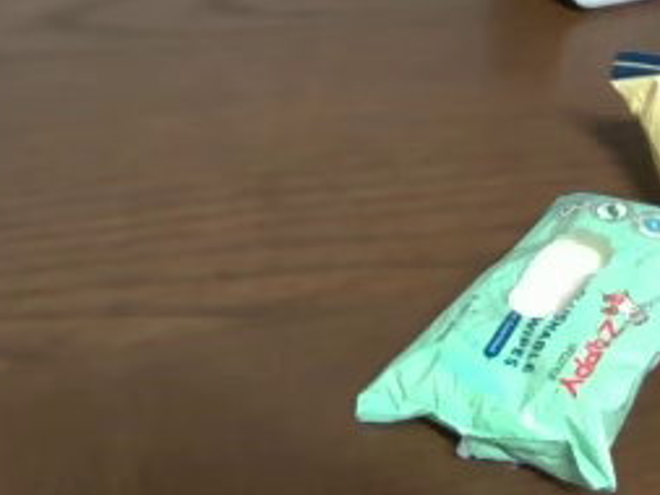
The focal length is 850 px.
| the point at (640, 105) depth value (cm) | 31 |
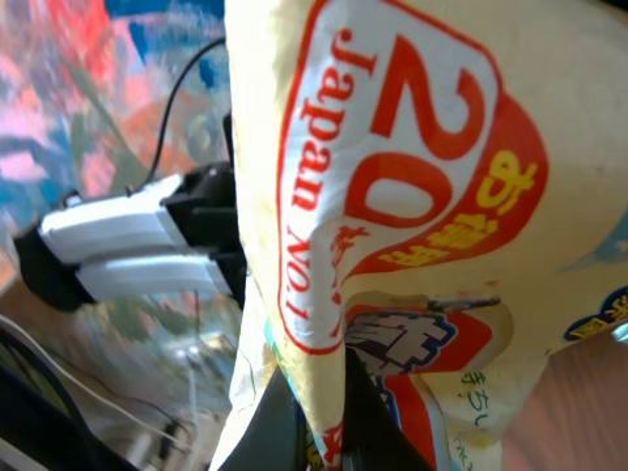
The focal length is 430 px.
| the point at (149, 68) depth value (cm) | 95 |
